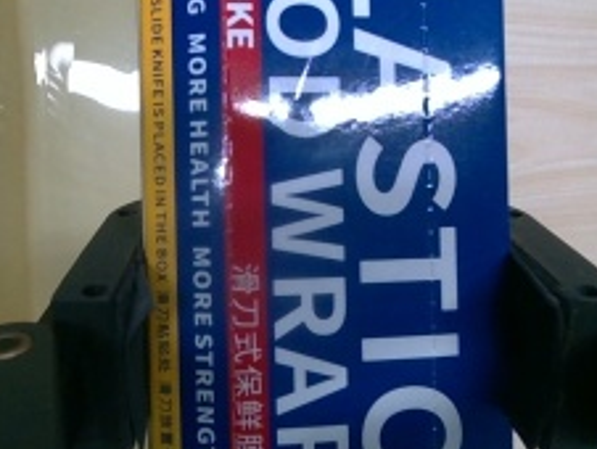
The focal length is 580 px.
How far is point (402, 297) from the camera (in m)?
0.08
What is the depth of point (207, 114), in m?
0.08
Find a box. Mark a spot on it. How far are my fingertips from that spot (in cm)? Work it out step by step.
Where the fingertips would meet: pixel (305, 241), depth ≈ 11.4 cm
Box: pixel (323, 59), depth ≈ 8.4 cm
Ahead = object depth - fingertip depth = 8.4 - 11.4 = -3.0 cm
Right of the fingertips ≈ 0.0 cm
Down from the fingertips ≈ -2.9 cm
Straight-line distance = √(ahead² + right² + down²) = √((-3.0)² + 0.0² + (-2.9)²) = 4.2 cm
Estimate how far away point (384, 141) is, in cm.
8.5
